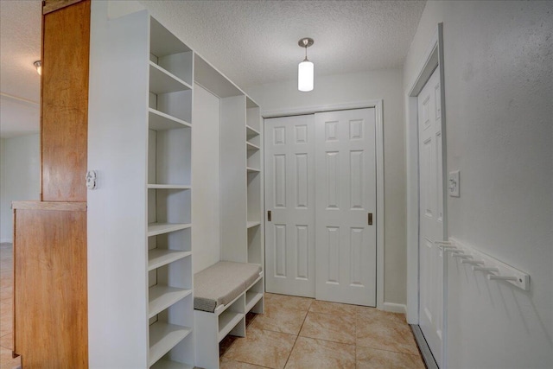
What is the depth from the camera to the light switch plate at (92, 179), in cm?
140.7
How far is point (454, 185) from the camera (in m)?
1.241
